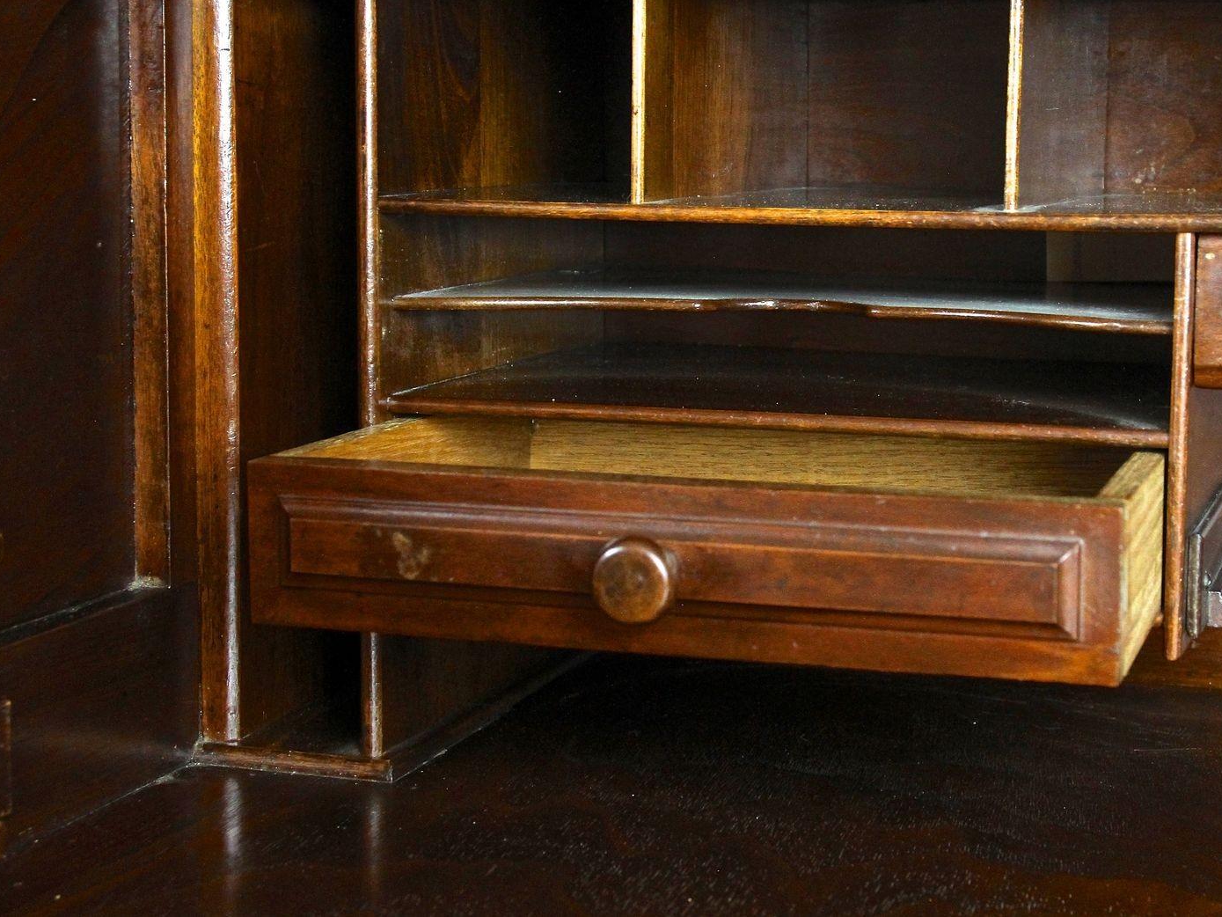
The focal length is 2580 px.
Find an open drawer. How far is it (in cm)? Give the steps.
Position in the image: (720, 545)
Edges: (249, 517), (1157, 566)
Size in the image = sqrt((1157 - 249)**2 + (566 - 517)**2) = 909 px
True size ~ 29.5 cm
Depth = focal length * true size / size in the image = 2580 * 29.5 / 909 = 83.7 cm
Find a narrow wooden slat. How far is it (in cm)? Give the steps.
Position in the image: (815, 392)
Edges: (388, 397), (1164, 402)
Size in the image = sqrt((1164 - 388)**2 + (402 - 397)**2) = 776 px
True size ~ 28.6 cm
Depth = focal length * true size / size in the image = 2580 * 28.6 / 776 = 95.1 cm
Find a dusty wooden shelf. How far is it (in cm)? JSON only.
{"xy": [907, 214], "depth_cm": 87.2}
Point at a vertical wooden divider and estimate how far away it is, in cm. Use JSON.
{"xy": [425, 670], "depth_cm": 96.2}
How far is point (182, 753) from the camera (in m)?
0.930
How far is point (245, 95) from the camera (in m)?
0.919
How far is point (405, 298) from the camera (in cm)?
93.6
